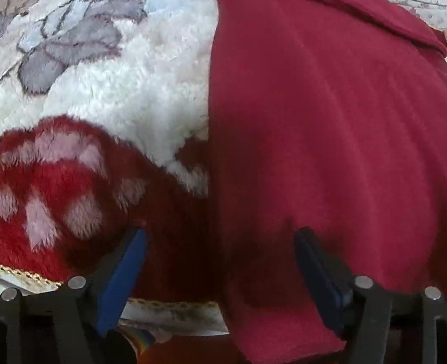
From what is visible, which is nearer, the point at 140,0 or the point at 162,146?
the point at 162,146

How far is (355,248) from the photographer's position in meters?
0.12

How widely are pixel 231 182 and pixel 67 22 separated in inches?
7.26

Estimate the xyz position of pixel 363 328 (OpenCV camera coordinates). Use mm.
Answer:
(38, 41, 53)

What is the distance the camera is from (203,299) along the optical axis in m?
0.14

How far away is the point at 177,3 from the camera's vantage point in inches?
6.87

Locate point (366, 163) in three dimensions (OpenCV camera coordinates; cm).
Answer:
(9.3, -1.0, 14.7)

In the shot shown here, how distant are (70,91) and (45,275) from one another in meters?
0.11

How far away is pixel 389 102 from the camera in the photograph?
172mm

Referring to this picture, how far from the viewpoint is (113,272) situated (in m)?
0.08

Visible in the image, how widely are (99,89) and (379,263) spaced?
19.9 cm

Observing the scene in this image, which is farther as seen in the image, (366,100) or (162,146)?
(366,100)

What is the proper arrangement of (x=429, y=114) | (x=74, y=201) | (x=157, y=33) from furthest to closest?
(x=429, y=114)
(x=157, y=33)
(x=74, y=201)

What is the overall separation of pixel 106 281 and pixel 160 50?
0.14 metres

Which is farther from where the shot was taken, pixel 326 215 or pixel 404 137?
pixel 404 137

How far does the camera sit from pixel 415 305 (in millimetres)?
59

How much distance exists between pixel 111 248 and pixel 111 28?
14.1 cm

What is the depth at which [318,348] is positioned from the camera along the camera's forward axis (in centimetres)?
11.7

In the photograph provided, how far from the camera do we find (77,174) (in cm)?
11.4

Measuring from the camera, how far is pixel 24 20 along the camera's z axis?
0.505ft

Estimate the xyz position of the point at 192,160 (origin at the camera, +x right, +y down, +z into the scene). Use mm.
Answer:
(-17, -11, 135)

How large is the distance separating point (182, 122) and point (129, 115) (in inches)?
1.18

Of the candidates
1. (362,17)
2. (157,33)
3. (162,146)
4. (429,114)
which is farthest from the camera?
(362,17)
